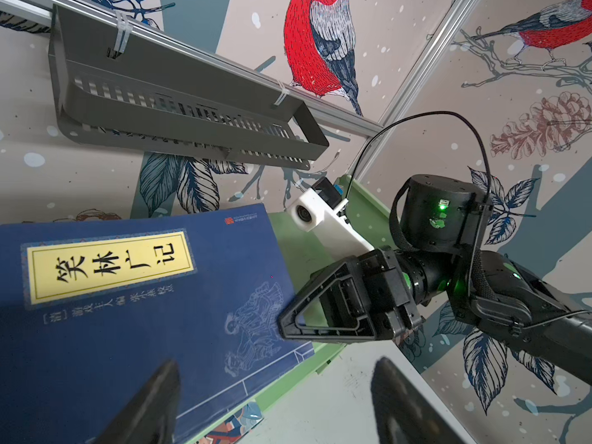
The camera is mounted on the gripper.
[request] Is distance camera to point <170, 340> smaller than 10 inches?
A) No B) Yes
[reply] B)
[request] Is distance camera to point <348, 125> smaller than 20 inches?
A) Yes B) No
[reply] B)
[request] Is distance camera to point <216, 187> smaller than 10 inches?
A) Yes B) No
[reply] B)
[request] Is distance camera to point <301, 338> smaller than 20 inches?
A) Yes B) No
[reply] A)
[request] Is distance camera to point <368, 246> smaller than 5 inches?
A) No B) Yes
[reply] A)
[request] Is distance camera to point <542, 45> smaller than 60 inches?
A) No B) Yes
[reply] B)
